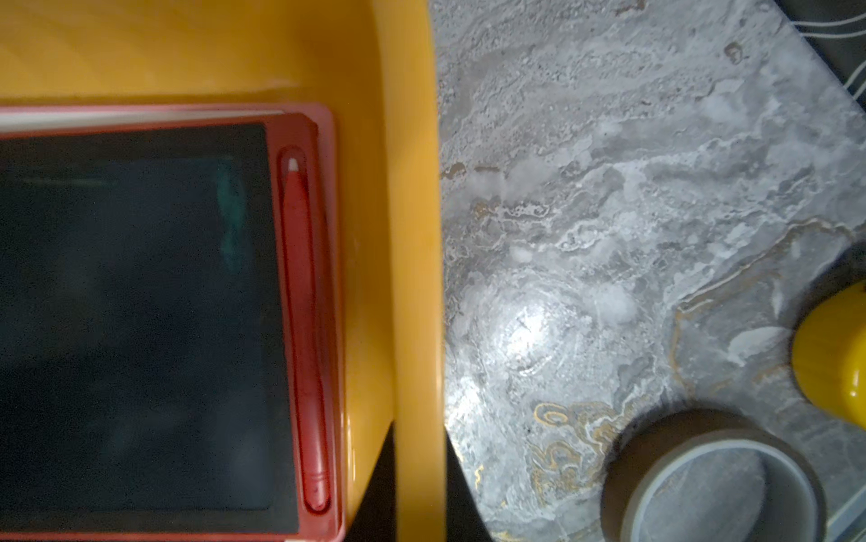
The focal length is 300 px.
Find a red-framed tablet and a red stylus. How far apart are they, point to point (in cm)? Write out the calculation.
Red-framed tablet: pixel (212, 185), depth ≈ 11.2 cm
Red stylus: pixel (296, 196), depth ≈ 11.2 cm
Gap across the image ≈ 3.1 cm
Depth gap = 11.2 − 11.2 = 0.0 cm
Total distance = √(gap across the image² + depth gap²) = √(3.1² + 0.0²) = 3.1 cm
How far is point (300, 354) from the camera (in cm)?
12.0
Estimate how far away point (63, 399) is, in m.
0.118
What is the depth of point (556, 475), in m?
0.144
